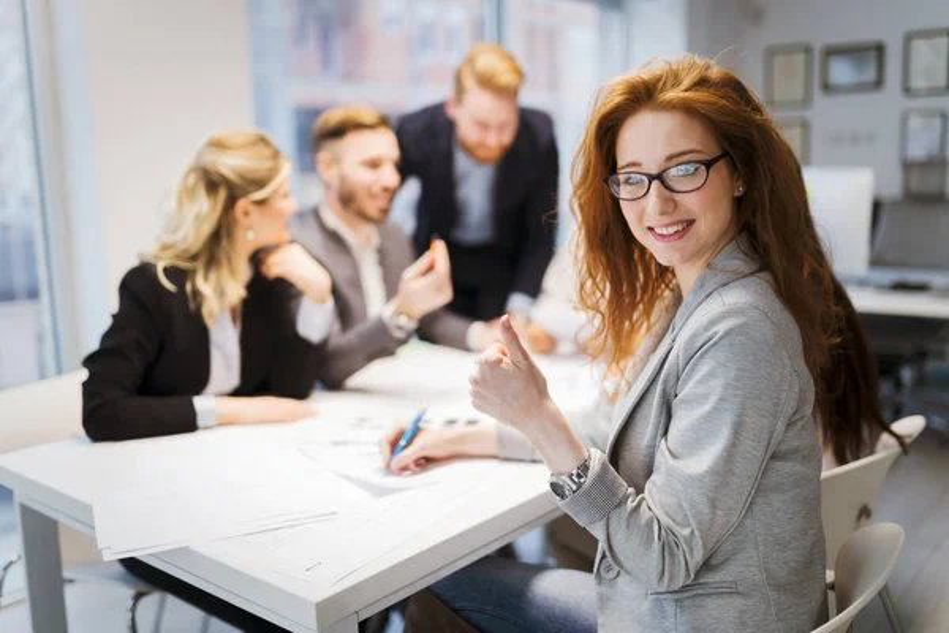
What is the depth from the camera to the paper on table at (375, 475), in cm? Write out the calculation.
Edge pixels: (299, 448), (445, 476)
True span across the line of sight: about 28.8 cm
Span in the image = sqrt((445 - 299)^2 + (476 - 448)^2) = 149 px
Focal length: about 890 px
Depth = focal length * true span / span in the image = 890 * 28.8 / 149 = 172.0 cm
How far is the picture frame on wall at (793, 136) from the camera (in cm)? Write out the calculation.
Edge pixels: (778, 118), (808, 163)
True span across the line of sight: about 39.3 cm
Span in the image = sqrt((808 - 778)^2 + (163 - 118)^2) = 54 px
Depth = focal length * true span / span in the image = 890 * 39.3 / 54 = 647.7 cm
